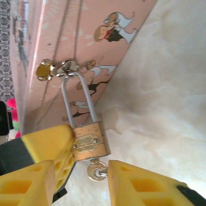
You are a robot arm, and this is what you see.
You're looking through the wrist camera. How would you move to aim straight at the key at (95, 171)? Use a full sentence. The in-plane displacement between the gripper axis and the key at (95, 171) amounts to 0.9 cm right and 1.9 cm down.
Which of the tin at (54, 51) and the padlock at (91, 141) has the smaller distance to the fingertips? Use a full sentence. If you compare the tin at (54, 51) and the padlock at (91, 141), the one nearest the gripper jaws is the padlock.
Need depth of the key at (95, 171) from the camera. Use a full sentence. The image puts the key at (95, 171) at a depth of 11.4 cm.
